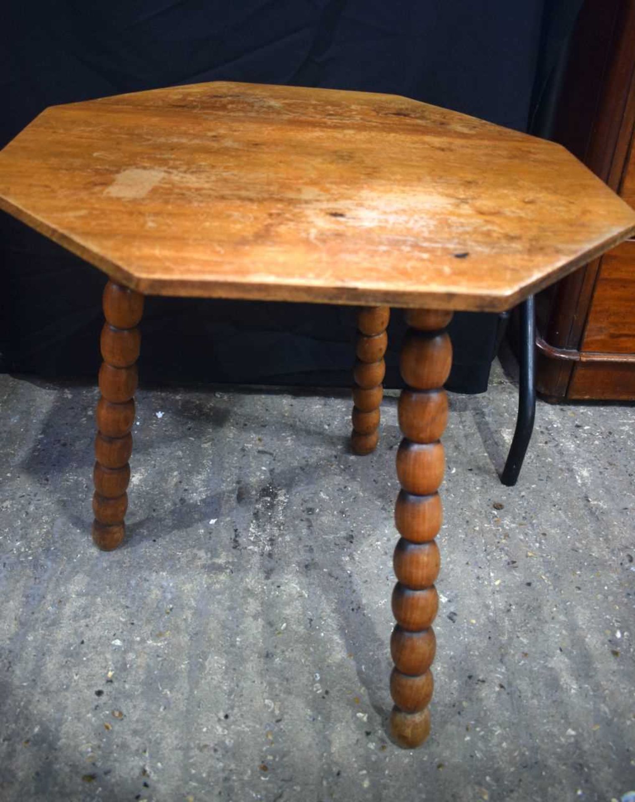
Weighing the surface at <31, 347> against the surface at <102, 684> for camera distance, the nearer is the surface at <102, 684>.
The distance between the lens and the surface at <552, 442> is 2.01 m.
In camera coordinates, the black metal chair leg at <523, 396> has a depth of 1.82 m.
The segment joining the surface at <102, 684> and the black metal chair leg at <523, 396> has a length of 0.74 m.
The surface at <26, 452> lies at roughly 1.92 m from the camera.
